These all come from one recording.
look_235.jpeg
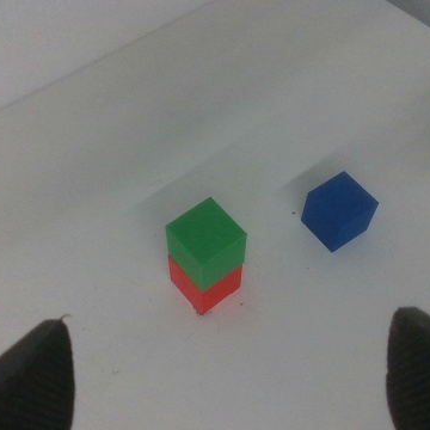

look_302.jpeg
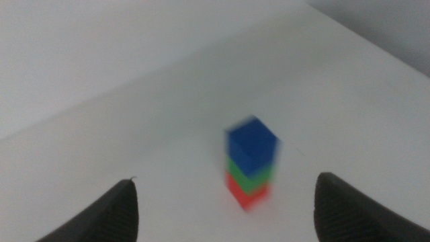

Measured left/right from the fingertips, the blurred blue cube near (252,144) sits 4.5cm to the right.
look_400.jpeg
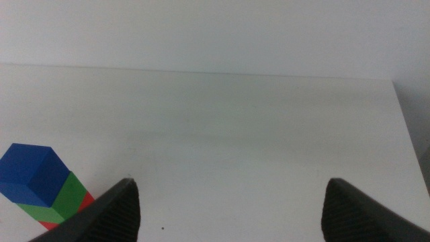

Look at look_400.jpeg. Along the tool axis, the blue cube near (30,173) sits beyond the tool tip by 18.3cm.
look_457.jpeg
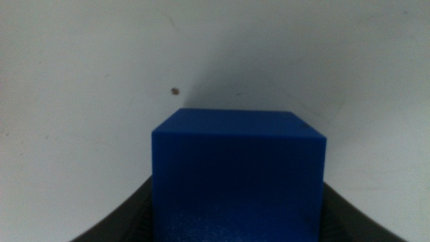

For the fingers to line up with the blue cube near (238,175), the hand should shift 0.1cm to the right.
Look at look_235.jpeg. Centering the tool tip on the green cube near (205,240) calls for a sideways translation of 1.0cm to the left.
